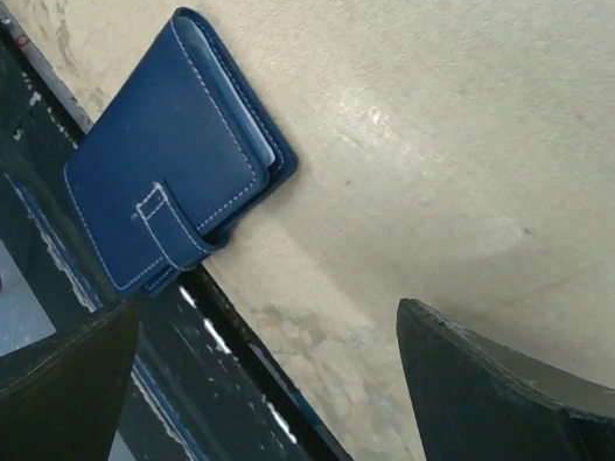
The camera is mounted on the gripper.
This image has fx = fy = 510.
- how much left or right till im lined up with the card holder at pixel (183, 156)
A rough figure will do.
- 3 centimeters to the left
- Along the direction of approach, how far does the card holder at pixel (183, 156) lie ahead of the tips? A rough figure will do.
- 7 centimeters
